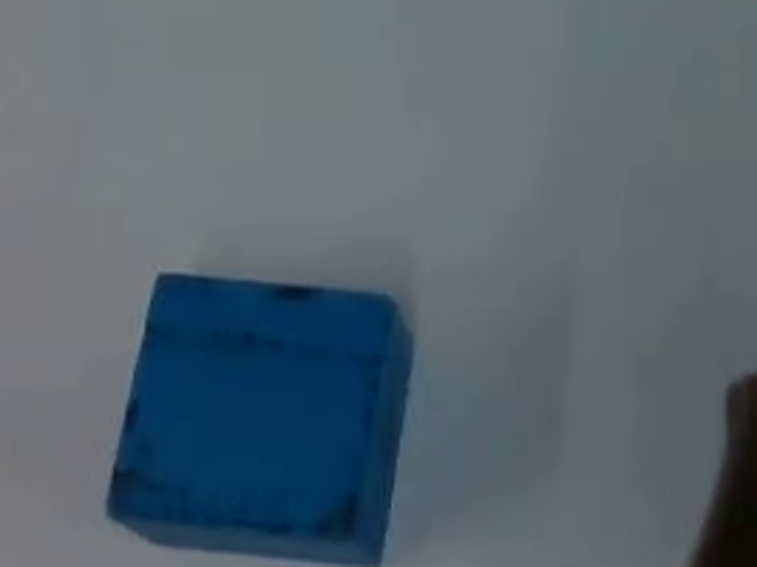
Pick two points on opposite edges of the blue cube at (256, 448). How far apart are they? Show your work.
Physical span ≈ 5.3 cm
Edge pixels: (245, 550), (276, 285)
Span in the image = √((276 - 245)² + (550 - 285)²) = 267 px
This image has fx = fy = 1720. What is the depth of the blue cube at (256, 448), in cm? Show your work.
Distance = focal length · physical span / span in the image = 1720 · 5.3 / 267 = 34.1 cm
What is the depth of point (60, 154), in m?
0.427
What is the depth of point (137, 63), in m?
0.438
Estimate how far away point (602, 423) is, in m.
0.400
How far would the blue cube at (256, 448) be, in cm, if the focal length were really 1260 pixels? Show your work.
Distance = focal length · physical span / span in the image = 1260 · 5.3 / 267 = 25.0 cm
